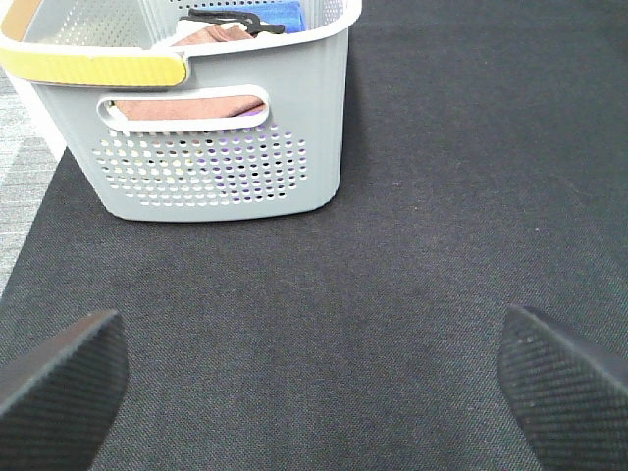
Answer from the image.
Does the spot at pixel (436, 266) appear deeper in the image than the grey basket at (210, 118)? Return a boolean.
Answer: true
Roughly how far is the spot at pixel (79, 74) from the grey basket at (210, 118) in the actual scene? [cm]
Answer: about 8.7 cm
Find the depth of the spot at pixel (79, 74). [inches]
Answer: about 11.8 in
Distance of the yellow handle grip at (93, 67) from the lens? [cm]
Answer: about 29.6 cm
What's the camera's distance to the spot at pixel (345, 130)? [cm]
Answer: about 51.5 cm
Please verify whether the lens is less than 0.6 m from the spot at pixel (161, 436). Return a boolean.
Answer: true
